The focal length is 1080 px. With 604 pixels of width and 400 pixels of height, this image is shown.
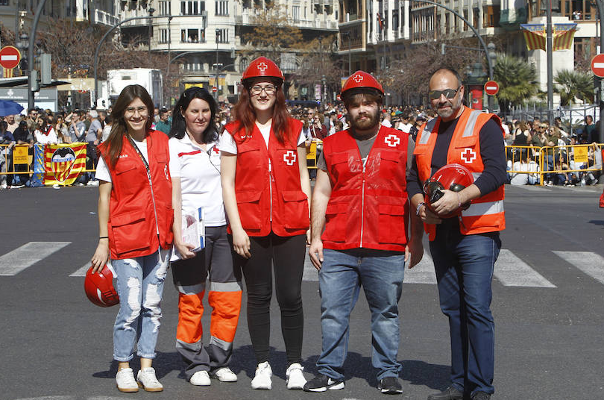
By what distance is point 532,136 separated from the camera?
2940 cm

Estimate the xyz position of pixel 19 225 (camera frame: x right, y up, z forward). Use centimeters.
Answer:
(-444, -40, 1687)

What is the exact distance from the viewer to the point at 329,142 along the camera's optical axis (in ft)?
21.2

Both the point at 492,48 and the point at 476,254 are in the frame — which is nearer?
the point at 476,254

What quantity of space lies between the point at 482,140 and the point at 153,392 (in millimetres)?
2451

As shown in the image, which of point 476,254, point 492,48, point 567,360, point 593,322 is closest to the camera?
point 476,254

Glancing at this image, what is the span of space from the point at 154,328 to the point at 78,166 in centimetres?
2122

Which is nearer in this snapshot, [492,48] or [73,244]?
[73,244]

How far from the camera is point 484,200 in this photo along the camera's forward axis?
6009 mm

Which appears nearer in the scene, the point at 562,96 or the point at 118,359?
the point at 118,359

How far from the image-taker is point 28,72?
99.4ft

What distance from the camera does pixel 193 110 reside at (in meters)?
6.65

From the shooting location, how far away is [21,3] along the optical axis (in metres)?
69.5

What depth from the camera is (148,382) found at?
254 inches

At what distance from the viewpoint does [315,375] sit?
6.84 m

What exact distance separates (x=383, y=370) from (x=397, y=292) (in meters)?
0.48

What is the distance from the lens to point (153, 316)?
6558 millimetres

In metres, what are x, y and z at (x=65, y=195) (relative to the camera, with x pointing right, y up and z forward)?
(-5.15, 0.11, 23.44)

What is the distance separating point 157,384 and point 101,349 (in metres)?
1.37

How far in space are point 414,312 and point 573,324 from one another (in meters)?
1.38

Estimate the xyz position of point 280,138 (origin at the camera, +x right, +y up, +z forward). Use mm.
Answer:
(-127, 367, 6417)

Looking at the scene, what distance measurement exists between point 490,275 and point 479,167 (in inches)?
24.3

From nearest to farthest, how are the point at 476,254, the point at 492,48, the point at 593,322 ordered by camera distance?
the point at 476,254, the point at 593,322, the point at 492,48
